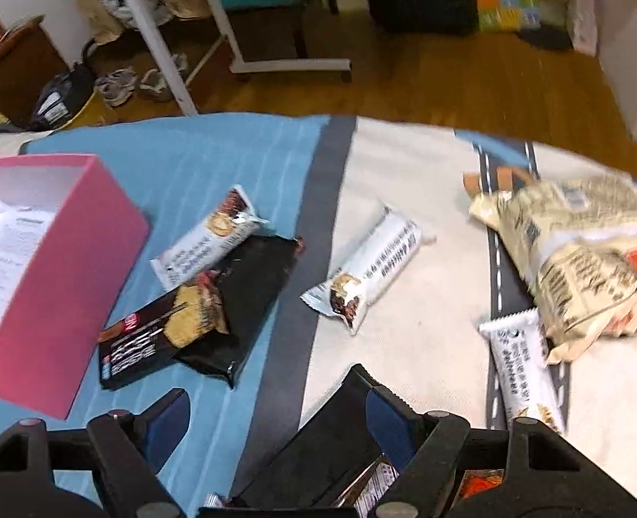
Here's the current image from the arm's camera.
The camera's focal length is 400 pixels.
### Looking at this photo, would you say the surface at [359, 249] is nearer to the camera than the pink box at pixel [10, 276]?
yes

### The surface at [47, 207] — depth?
39.0 cm

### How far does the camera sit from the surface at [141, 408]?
27.1 cm

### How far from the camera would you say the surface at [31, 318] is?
23.5 cm

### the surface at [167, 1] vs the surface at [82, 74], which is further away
the surface at [167, 1]

